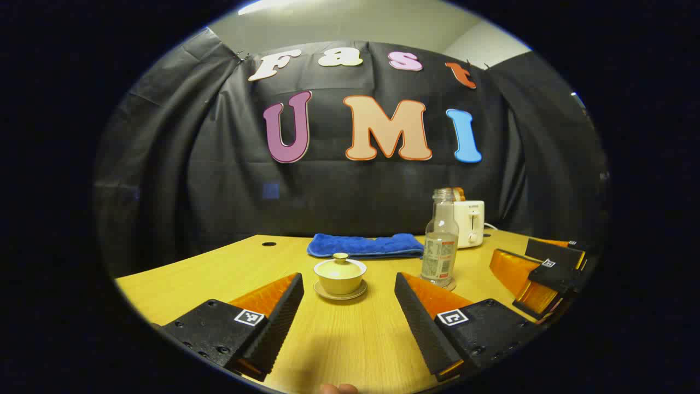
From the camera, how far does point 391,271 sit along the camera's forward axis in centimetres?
34.5

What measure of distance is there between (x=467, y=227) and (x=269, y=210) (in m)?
0.728

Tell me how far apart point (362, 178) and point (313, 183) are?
0.636 feet

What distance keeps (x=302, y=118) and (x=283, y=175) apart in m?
0.276

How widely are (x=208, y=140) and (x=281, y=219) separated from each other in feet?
1.784

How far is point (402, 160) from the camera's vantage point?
63.8 centimetres

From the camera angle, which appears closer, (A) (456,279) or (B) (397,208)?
(A) (456,279)

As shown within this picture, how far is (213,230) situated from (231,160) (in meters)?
0.363

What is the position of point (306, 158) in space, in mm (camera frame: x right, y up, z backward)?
(-167, 190, -654)

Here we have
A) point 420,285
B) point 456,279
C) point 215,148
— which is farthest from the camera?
point 215,148

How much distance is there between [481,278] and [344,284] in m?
0.273

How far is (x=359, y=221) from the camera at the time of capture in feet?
2.230

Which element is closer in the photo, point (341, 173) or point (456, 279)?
point (456, 279)

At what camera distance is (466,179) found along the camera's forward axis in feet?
2.024

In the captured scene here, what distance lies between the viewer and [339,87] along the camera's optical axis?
2.015 ft

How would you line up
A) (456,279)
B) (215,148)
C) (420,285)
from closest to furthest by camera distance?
1. (420,285)
2. (456,279)
3. (215,148)

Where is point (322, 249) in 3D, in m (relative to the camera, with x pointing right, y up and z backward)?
(-0.074, -0.151, -0.462)

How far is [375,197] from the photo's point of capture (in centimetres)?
66.3

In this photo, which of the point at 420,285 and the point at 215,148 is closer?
the point at 420,285

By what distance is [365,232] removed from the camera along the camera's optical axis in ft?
2.242

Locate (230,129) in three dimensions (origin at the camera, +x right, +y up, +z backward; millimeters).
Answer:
(-559, 383, -621)

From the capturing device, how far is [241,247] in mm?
483

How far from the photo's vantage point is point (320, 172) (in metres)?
0.661
